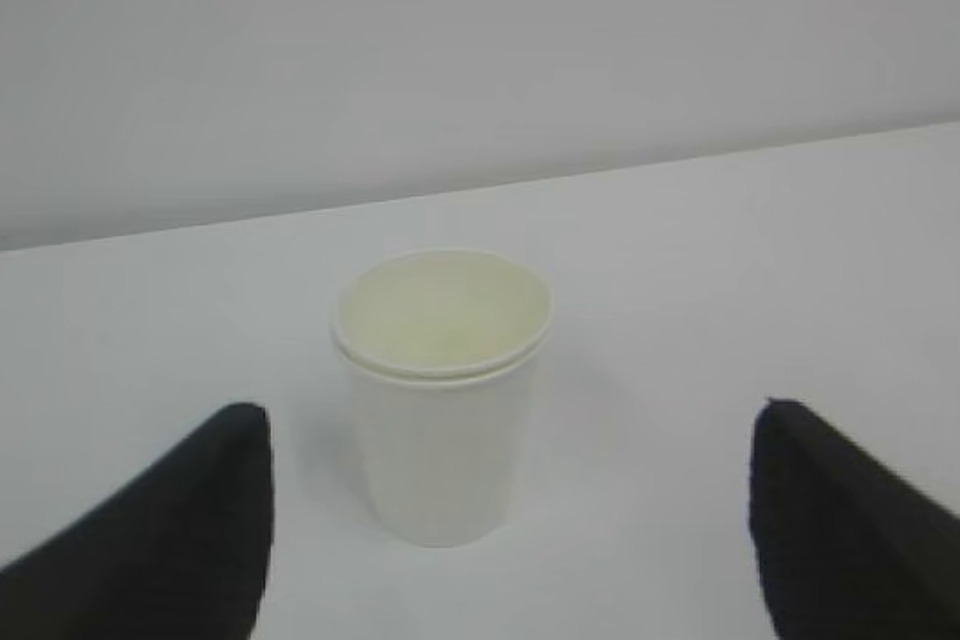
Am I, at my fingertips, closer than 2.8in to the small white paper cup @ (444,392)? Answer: nope
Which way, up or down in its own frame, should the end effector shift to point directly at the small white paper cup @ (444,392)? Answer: down
